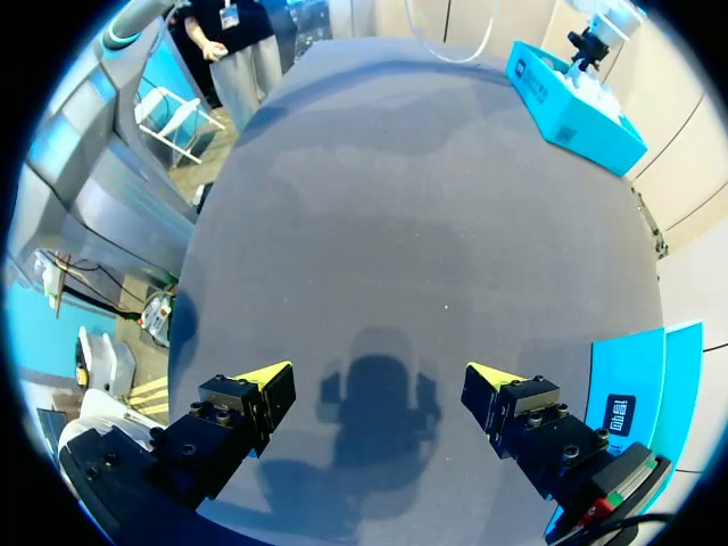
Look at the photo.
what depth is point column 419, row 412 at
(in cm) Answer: 23.6
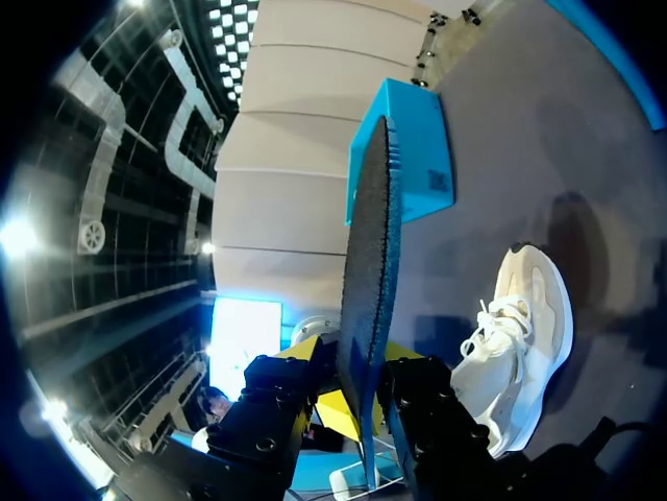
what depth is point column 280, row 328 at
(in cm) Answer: 180.0
